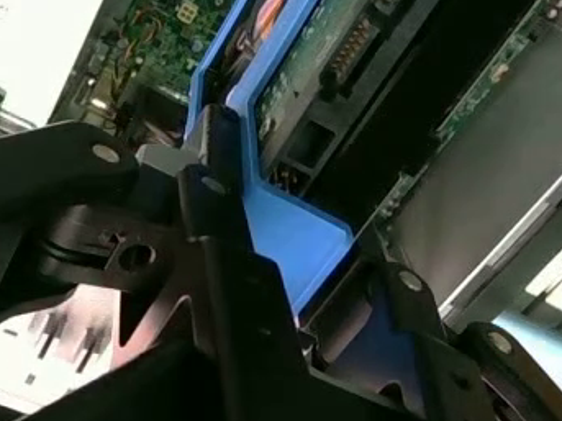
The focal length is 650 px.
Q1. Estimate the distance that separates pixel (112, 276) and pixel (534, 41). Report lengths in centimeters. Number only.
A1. 41

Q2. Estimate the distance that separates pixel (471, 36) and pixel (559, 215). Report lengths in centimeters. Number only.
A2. 24

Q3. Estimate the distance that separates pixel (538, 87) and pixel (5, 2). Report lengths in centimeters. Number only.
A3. 32

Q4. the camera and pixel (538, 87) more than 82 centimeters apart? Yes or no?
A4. No

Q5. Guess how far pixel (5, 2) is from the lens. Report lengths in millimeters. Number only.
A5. 276

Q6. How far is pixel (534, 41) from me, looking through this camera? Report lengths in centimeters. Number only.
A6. 44

